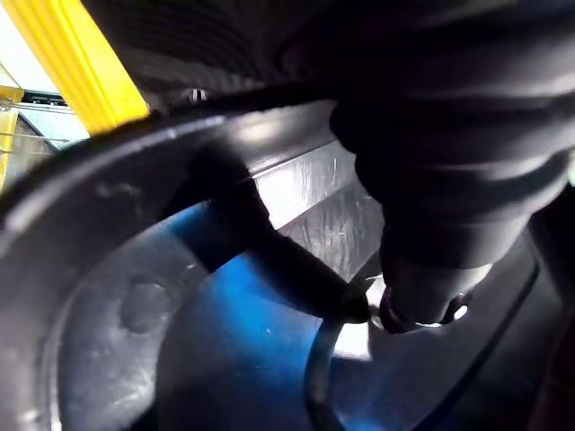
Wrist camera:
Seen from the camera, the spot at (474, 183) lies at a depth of 5 centimeters.
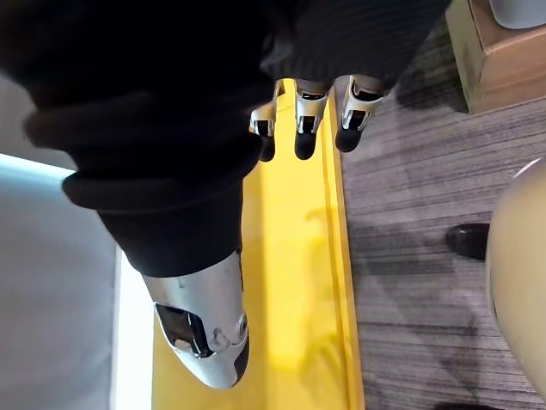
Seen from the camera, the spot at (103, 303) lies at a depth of 83 centimeters.
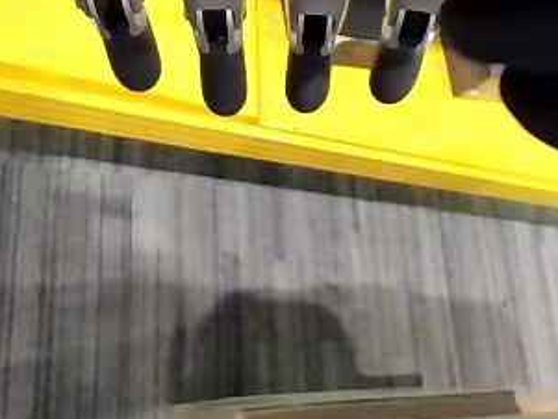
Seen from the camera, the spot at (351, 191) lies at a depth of 74 centimeters.
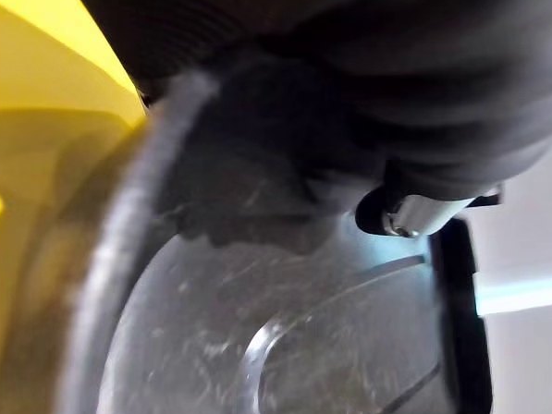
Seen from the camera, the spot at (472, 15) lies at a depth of 3 centimeters.
